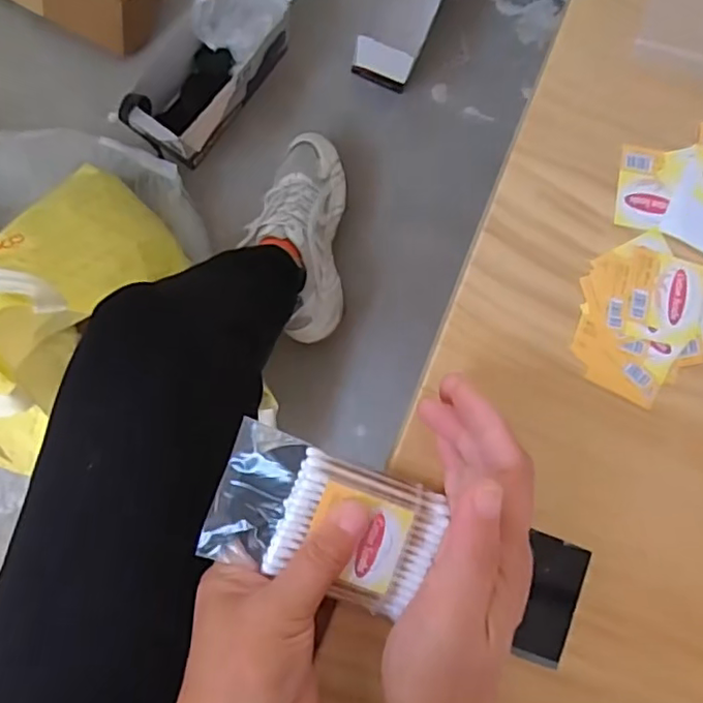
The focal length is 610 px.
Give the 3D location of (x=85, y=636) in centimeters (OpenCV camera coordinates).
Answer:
(-13.2, 14.2, 30.4)

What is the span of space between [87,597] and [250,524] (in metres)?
0.106

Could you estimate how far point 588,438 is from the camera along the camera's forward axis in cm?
31.2

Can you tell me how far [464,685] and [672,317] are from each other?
0.210 m

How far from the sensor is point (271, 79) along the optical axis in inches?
32.76

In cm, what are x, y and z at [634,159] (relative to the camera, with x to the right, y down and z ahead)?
(14.8, -10.0, 32.2)

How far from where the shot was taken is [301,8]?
81.6 cm

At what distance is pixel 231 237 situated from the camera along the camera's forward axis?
812 millimetres

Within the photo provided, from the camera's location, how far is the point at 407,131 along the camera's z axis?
872mm

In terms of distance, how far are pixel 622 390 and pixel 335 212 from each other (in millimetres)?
517

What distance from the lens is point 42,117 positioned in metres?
0.779

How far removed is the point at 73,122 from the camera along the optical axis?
790mm

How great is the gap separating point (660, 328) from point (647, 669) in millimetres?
175

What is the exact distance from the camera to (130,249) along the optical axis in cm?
60.1

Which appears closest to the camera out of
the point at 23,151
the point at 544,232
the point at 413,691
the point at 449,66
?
the point at 413,691

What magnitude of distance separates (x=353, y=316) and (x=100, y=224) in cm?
36.3

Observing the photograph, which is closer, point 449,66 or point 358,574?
point 358,574

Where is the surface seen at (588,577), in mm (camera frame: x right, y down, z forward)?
(118, 112, 306)

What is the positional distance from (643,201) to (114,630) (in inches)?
13.67

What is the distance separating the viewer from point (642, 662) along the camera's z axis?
1.033 feet

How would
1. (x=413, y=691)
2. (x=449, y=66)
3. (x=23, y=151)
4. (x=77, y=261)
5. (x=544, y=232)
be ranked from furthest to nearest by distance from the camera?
(x=449, y=66) > (x=23, y=151) > (x=77, y=261) > (x=544, y=232) > (x=413, y=691)

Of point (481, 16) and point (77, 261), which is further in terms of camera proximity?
point (481, 16)

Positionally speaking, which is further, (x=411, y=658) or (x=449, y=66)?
(x=449, y=66)
